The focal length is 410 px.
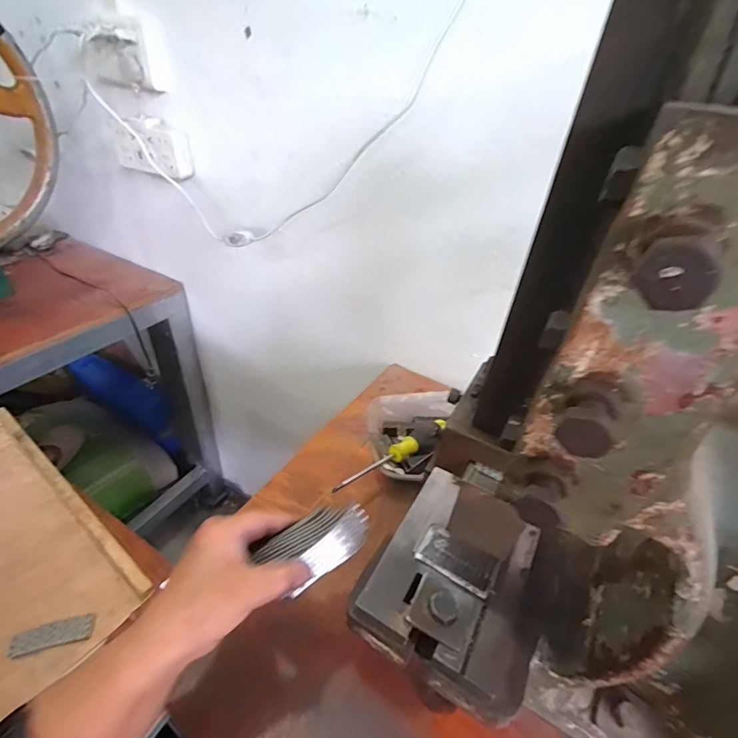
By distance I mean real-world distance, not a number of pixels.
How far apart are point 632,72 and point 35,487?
2.163ft

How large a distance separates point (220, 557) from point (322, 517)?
0.260ft

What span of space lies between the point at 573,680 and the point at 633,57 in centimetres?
35.3

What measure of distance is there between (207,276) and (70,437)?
0.589 metres

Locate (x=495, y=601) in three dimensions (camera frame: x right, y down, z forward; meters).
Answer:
(0.092, 0.169, 0.295)

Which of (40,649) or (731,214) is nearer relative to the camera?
(731,214)

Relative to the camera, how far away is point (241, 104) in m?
0.616

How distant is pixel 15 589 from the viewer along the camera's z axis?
40.6 centimetres

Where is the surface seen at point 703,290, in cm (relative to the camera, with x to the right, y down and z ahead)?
(7.9, -1.9, 9.5)

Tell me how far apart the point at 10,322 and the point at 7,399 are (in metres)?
0.682

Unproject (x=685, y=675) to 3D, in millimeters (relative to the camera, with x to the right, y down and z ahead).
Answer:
(247, 240, 317)

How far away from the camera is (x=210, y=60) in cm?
58.9

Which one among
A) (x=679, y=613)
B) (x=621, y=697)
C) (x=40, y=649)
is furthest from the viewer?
(x=40, y=649)

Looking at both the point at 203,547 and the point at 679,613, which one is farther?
the point at 203,547

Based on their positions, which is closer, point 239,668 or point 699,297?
point 699,297

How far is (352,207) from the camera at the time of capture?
1.923 feet

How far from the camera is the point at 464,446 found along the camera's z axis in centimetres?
25.6

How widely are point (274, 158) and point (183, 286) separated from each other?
0.372 meters

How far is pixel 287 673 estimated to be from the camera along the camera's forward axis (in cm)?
33.8

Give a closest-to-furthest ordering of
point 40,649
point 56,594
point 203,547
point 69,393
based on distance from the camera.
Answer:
1. point 203,547
2. point 40,649
3. point 56,594
4. point 69,393

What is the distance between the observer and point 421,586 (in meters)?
0.297

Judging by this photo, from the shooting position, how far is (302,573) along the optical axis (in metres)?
0.278

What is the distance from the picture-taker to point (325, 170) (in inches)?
25.56
